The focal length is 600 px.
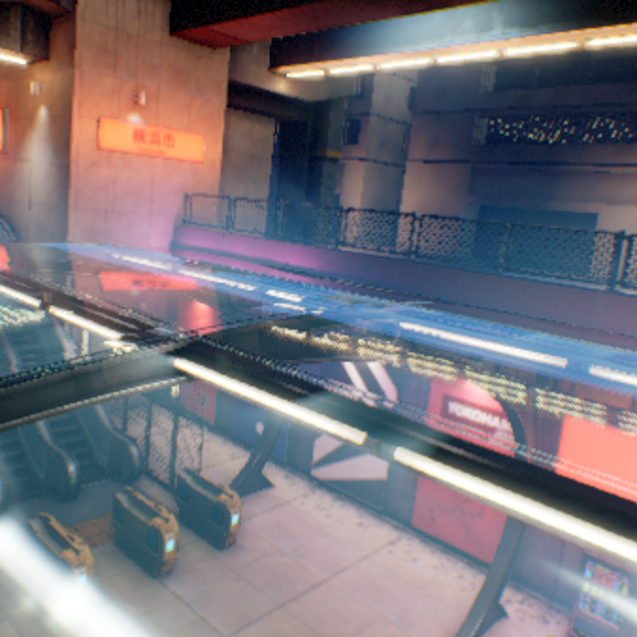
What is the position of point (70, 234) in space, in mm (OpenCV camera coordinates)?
(-8390, -2844, 19476)

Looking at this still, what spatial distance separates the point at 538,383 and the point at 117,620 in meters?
9.71

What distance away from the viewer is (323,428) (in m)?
4.49

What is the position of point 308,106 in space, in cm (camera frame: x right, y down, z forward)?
(-62, -1050, 2946)

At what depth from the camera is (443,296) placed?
1559 centimetres

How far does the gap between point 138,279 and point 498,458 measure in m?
10.9

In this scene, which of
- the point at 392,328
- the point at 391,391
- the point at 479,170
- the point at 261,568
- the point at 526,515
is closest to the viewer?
the point at 526,515

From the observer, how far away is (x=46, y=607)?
11747 mm

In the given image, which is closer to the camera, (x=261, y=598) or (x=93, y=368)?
(x=93, y=368)

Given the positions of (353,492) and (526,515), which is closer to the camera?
(526,515)

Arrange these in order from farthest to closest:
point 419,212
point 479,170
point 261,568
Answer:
point 419,212 > point 479,170 > point 261,568

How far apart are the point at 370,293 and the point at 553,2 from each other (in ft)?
39.2

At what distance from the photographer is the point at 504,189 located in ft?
118

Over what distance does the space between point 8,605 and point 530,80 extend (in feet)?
114

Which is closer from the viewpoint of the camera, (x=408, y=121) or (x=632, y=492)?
(x=632, y=492)

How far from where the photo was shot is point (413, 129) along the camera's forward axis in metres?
39.1

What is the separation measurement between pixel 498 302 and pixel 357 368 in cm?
446

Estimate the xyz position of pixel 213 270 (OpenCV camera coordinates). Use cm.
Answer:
(-191, -88, 1066)

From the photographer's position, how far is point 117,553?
1385 centimetres

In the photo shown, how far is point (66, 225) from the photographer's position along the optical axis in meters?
19.5

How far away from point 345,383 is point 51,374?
13.5 metres

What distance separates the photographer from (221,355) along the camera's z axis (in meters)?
5.26

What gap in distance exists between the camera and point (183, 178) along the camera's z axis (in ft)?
73.9
